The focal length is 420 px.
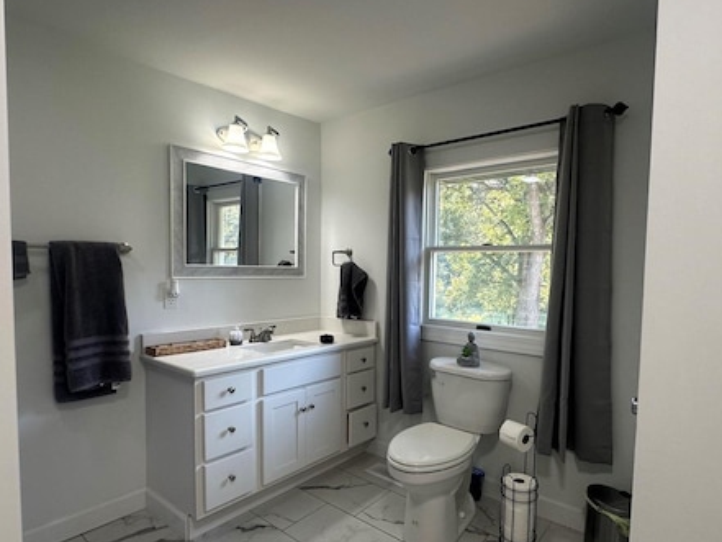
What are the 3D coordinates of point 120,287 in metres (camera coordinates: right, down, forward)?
(-1.17, 0.09, 2.18)

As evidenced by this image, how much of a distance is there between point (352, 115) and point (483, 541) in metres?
2.71

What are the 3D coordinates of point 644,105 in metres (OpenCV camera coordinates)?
(1.31, -0.75, 1.87)

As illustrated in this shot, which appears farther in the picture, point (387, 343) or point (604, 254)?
point (387, 343)

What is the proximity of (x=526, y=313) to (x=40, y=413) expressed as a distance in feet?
8.11

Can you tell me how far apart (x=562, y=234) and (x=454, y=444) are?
1160mm

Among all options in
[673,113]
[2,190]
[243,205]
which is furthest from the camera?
[243,205]

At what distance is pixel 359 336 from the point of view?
296 centimetres

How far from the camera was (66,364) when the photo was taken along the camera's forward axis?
204cm

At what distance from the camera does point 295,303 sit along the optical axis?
3070 millimetres

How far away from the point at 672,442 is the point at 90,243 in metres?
2.39

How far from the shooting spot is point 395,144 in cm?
264

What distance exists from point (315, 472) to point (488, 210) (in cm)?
196

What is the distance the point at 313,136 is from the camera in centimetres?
317

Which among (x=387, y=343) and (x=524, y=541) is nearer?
(x=524, y=541)

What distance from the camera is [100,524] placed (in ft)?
7.17

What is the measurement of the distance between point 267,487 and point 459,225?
1894 millimetres

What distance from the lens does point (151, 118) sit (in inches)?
95.0

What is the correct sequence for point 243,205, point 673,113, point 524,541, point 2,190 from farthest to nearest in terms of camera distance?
point 243,205
point 524,541
point 673,113
point 2,190

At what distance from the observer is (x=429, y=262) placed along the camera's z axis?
270 cm

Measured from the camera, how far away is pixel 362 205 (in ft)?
9.68

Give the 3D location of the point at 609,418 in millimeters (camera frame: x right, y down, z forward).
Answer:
(1209, 715, 1898)
